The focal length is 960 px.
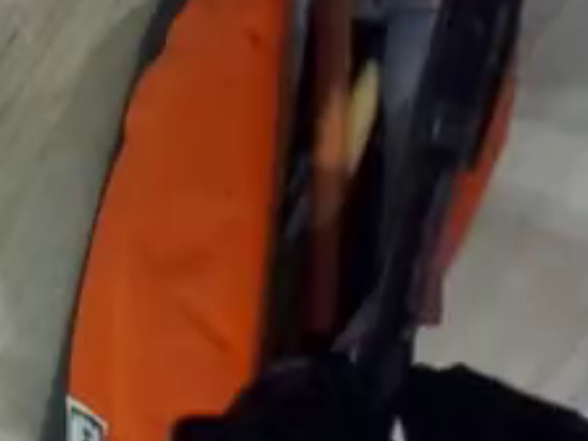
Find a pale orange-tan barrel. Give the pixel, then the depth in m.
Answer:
(365,109), 0.312 m

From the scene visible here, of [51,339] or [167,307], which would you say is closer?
[167,307]

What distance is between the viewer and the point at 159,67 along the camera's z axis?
27.1 centimetres

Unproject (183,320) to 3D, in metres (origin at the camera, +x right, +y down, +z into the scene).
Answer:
(-0.029, 0.026, 0.250)

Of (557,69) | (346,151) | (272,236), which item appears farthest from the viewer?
(557,69)

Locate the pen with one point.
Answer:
(446, 114)

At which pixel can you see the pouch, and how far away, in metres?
(196,299), 0.247 metres

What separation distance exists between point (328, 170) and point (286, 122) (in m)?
0.062

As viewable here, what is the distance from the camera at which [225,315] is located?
243 mm

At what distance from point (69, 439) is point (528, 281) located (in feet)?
0.598

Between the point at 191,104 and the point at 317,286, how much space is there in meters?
0.081

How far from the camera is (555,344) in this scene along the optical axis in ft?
1.260

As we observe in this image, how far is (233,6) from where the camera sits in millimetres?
245

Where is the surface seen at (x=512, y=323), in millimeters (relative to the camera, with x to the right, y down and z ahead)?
(81, 40, 377)

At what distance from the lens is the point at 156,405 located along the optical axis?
26.0cm

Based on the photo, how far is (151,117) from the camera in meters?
0.265

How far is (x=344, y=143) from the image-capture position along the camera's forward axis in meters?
0.301

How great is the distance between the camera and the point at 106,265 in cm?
27.6

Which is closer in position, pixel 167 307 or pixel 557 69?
pixel 167 307

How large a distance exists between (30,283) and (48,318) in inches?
0.55
